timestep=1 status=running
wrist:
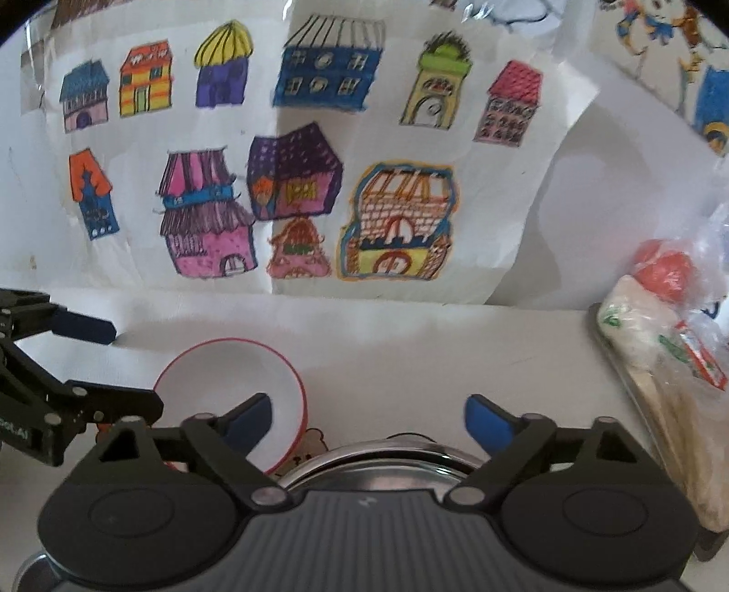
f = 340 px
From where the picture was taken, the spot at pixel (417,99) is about 17.7 cm away.
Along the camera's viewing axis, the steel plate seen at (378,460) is 16.3 cm out.
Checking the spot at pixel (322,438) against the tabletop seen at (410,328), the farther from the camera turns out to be the tabletop seen at (410,328).
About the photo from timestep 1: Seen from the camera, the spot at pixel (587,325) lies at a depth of 30.8 cm.
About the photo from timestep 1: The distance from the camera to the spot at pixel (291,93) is 16.4 cm.
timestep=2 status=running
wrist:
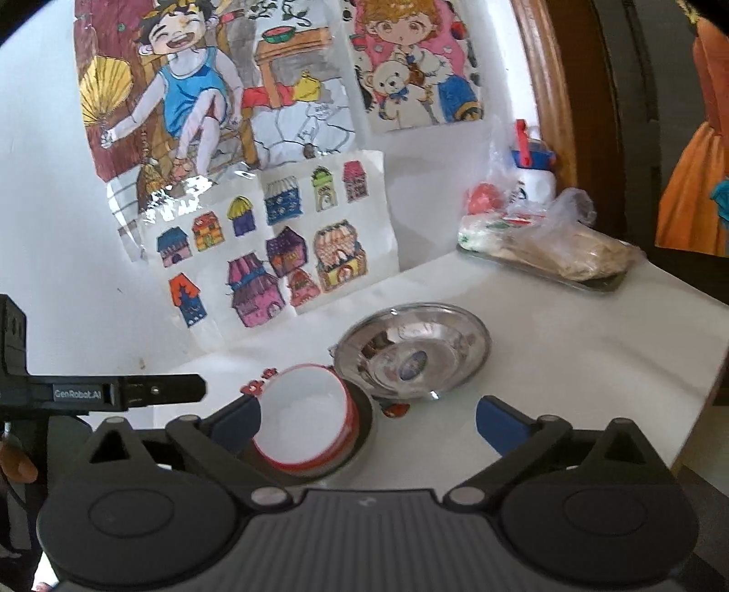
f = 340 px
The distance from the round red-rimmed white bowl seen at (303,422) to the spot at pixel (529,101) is 70.3 cm.
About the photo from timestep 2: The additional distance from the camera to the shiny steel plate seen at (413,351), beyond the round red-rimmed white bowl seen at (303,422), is 12.9 cm.
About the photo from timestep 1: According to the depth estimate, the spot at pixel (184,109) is 15.9 cm from the camera.
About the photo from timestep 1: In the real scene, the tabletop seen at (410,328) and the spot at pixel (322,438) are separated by 11.7 cm, point to point.
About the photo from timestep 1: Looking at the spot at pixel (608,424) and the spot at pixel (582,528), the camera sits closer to the spot at pixel (582,528).
